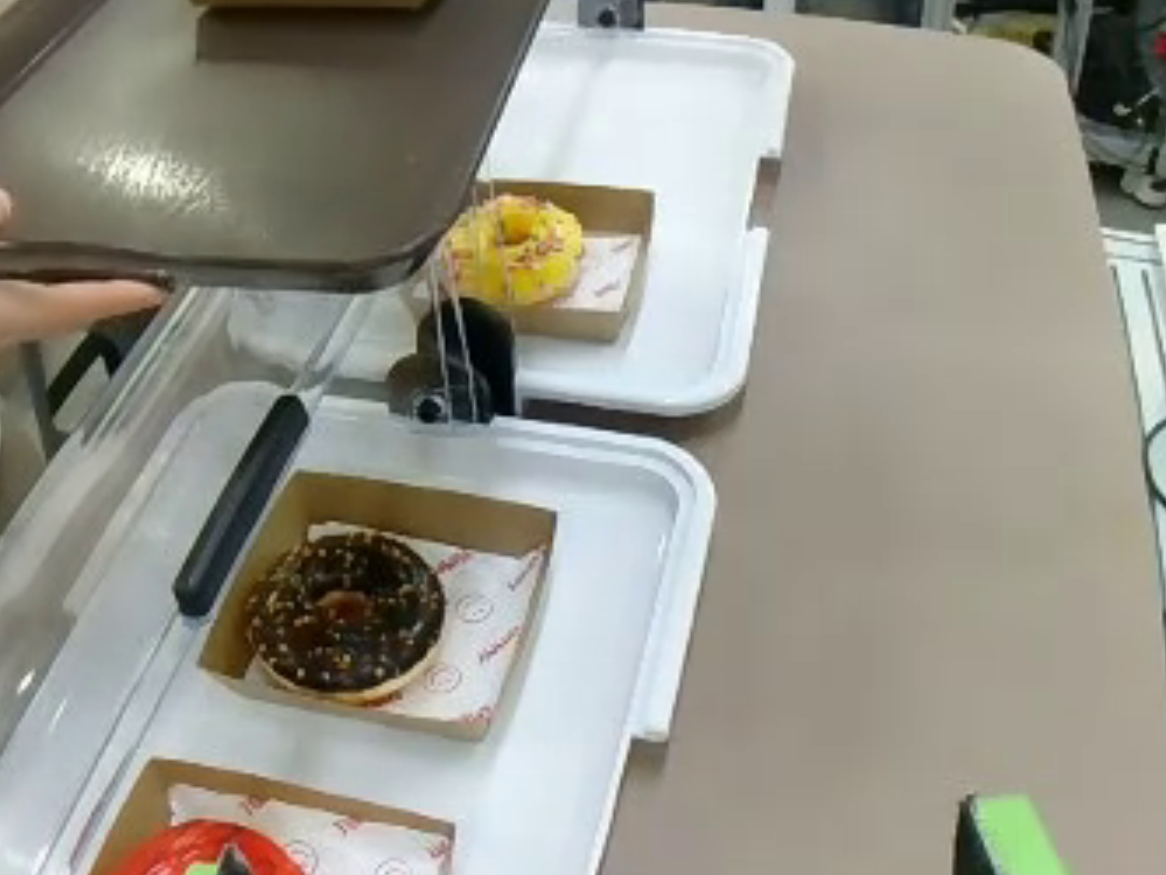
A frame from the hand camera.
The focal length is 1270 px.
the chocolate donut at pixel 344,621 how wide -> 9.1 cm
